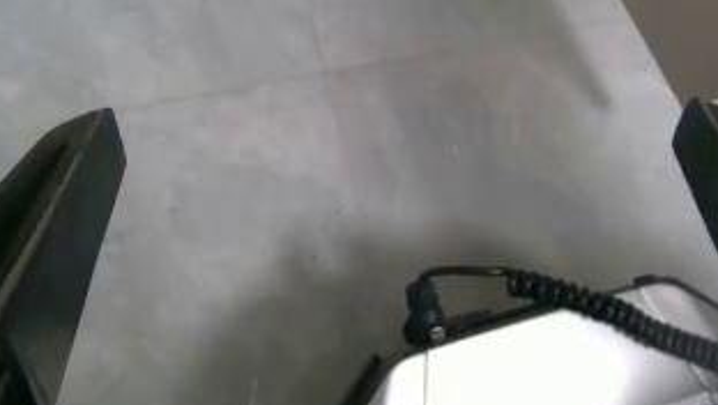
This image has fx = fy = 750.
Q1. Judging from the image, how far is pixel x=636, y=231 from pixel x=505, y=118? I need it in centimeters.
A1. 19.0 cm

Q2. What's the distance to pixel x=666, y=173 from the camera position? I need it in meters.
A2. 0.851 m

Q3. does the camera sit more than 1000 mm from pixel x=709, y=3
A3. no

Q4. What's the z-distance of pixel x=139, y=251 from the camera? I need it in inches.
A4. 28.9 in

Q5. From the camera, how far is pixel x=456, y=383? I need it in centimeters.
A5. 52.6 cm

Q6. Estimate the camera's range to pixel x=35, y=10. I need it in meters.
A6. 0.766 m

